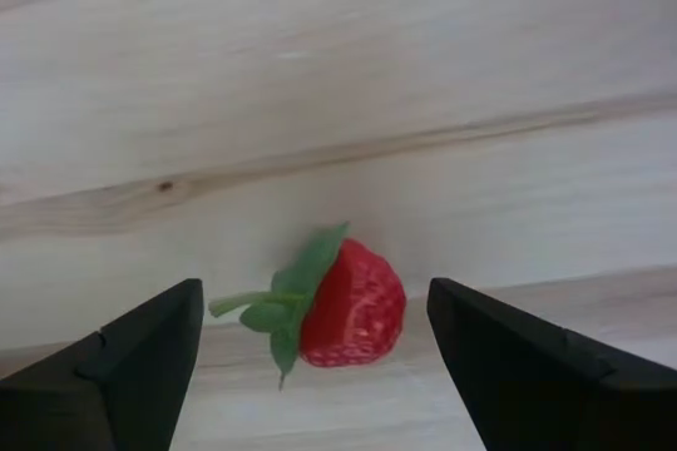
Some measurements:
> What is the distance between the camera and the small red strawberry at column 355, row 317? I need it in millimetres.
90 millimetres
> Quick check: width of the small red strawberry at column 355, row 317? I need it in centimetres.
2 centimetres
